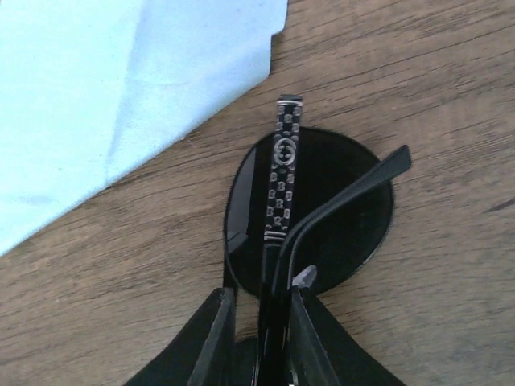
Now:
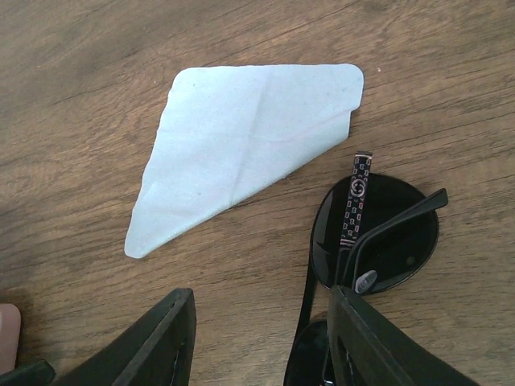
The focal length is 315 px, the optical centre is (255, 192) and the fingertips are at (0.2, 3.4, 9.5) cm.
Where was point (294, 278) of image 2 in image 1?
[205, 282]
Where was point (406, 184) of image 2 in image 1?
[350, 141]
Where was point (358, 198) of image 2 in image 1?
[286, 167]
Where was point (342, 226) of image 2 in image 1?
[266, 211]
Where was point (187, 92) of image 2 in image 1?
[30, 12]
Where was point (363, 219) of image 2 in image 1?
[295, 199]
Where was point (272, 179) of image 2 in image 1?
[165, 143]
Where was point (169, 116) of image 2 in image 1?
[4, 50]
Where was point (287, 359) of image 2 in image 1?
out of view
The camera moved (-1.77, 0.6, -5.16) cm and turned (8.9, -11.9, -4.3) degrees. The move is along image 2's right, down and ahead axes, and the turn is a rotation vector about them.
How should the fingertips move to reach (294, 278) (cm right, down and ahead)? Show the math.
Same point in image 1: (205, 282)
Lens distortion: small
Without the rotation = (205, 282) rotated by (-8.9, 11.9, 4.3) degrees = (261, 334)
Shift in y = 334 - 278 = 56 px
Pixels from centre = 334 - 192 = 142 px
Depth = (focal length * move down - pixels from centre * move ahead) / shift = (315 * 0.6 - 142 * (-5.16)) / 56 = (189 - (-732.72)) / 56 = 921.72 / 56 = 16.5 cm
Right of the camera = (x - centre x) * depth / focal length = (294 - 255) * 16.5 / 315 = 2.0 cm
Down from the camera = (y - centre y) * depth / focal length = (278 - 192) * 16.5 / 315 = 4.5 cm
Offset = (right, down, depth) - fingertips = (2.0, 4.5, 16.5) - (0.2, 3.4, 9.5) = (1.8, 1.1, 7.0) cm
If I closed now, would that point be between the fingertips? no
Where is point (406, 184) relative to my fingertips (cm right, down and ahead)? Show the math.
Same point in image 1: (350, 141)
Lens distortion: small
Without the rotation = (350, 141) rotated by (-8.9, 11.9, 4.3) degrees = (428, 199)
Shift in x = 428 - 406 = 22 px
Pixels from centre = 428 - 255 = 173 px
Depth = (focal length * move right - pixels from centre * move ahead) / shift = (315 * (-1.77) - 173 * (-5.16)) / 22 = (-557.55 - (-892.68)) / 22 = 335.13 / 22 = 15.2 cm
Right of the camera = (x - centre x) * depth / focal length = (406 - 255) * 15.2 / 315 = 7.3 cm
Down from the camera = (y - centre y) * depth / focal length = (184 - 192) * 15.2 / 315 = -0.4 cm
Offset = (right, down, depth) - fingertips = (7.3, -0.4, 15.2) - (0.2, 3.4, 9.5) = (7.1, -3.8, 5.7) cm
If I closed now, would that point be between the fingertips? no
